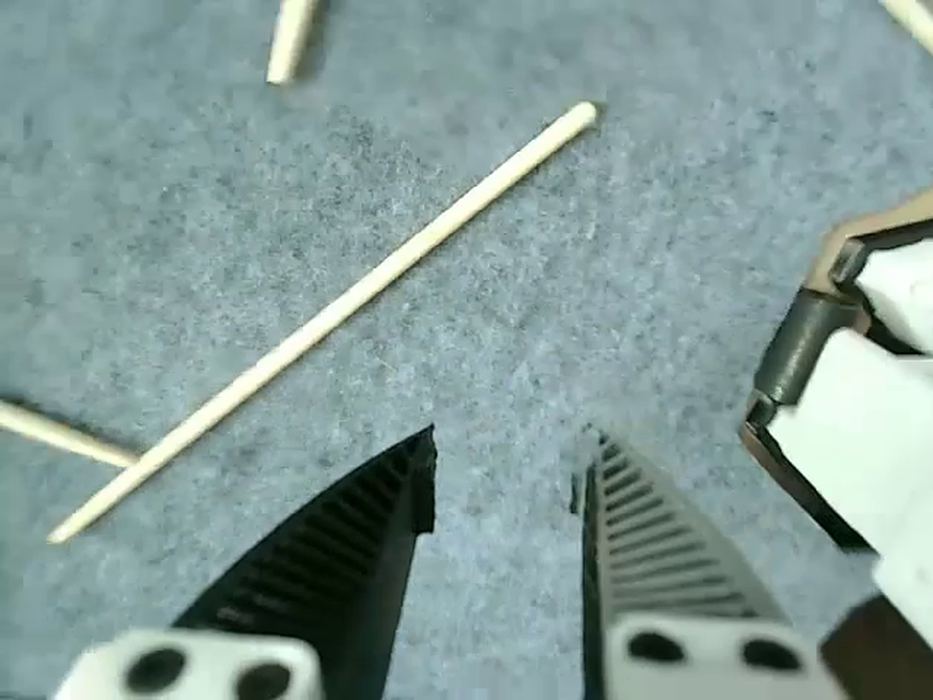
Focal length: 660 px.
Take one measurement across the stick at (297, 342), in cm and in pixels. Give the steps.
True size: about 20.0 cm
Opposite edges: (49, 541), (592, 107)
Size in the image = sqrt((592 - 49)^2 + (541 - 107)^2) = 695 px
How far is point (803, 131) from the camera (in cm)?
17.2
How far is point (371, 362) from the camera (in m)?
0.19
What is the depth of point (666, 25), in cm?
15.9
